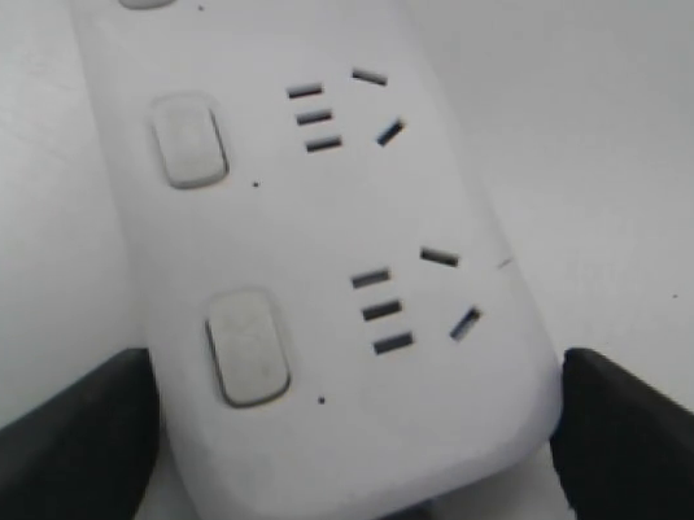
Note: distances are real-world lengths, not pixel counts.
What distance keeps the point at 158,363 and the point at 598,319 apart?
0.329ft

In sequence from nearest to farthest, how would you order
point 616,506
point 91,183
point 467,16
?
1. point 616,506
2. point 91,183
3. point 467,16

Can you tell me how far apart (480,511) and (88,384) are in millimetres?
80

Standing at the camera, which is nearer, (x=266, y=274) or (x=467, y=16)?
(x=266, y=274)

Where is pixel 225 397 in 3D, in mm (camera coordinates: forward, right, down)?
(99, -19, 21)

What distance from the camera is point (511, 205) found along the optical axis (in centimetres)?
15.7

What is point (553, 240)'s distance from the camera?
0.508 ft

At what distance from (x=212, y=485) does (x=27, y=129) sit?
96mm

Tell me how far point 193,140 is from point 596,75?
117 millimetres

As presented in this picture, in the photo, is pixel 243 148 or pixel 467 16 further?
pixel 467 16

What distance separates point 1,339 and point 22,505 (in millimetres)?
65

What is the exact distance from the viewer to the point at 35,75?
15.1 centimetres

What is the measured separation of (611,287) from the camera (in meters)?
0.153

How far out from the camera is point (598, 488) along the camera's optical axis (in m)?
0.103

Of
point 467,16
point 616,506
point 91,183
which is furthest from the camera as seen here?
point 467,16

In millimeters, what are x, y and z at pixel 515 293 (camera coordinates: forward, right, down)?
(111, 29, 6)

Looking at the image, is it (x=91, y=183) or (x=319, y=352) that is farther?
(x=91, y=183)

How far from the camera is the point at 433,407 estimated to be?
102mm

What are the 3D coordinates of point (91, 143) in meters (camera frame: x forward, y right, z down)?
(0.147, -0.058, -0.027)

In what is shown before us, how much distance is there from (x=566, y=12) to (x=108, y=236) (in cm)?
13.8

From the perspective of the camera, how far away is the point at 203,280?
10.5 cm

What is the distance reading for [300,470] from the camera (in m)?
0.096

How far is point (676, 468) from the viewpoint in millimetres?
81
